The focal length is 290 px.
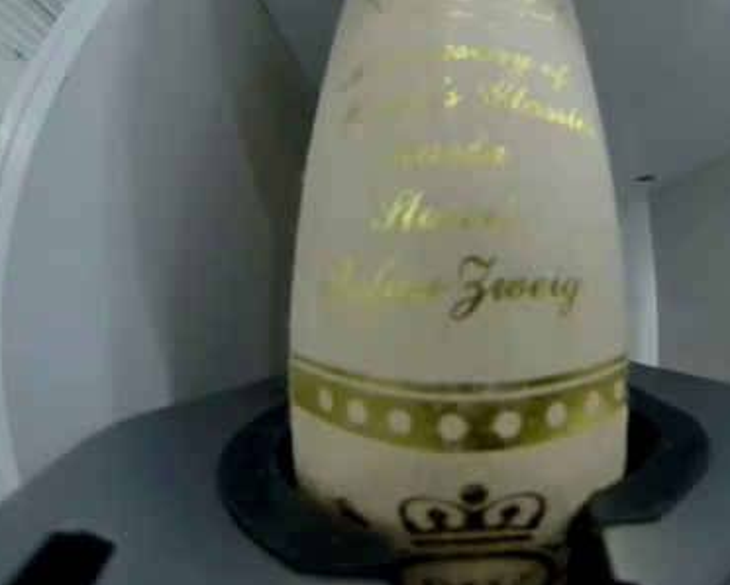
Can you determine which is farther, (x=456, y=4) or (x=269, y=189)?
(x=269, y=189)

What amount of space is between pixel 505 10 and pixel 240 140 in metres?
0.097

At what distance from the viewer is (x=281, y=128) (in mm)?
107

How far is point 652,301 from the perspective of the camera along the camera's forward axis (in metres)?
0.164

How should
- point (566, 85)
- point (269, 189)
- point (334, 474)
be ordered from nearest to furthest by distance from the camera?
point (566, 85) → point (334, 474) → point (269, 189)

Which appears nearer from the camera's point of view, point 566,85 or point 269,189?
point 566,85

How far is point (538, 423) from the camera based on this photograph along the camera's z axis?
6.8cm

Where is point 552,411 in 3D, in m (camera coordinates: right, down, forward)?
(0.046, 0.034, 0.068)

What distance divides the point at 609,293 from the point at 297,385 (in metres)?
0.103

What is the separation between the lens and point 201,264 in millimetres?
85

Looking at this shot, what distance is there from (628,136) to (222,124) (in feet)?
0.613

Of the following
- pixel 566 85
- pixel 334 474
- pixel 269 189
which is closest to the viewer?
pixel 566 85

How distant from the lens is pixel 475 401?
0.069 meters

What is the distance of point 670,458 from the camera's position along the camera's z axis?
5.5 centimetres

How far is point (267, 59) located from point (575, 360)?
137 millimetres

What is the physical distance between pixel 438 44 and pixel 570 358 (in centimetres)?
9.8

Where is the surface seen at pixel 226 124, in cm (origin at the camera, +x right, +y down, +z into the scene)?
(-4.4, -4.6, 8.0)

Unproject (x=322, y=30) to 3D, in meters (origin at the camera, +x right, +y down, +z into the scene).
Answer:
(-0.021, -0.087, 0.080)

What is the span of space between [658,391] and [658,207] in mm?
167

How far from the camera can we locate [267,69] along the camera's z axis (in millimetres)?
88

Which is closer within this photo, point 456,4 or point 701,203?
point 456,4

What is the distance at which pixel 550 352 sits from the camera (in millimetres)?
67

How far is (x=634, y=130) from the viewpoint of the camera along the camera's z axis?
0.308ft
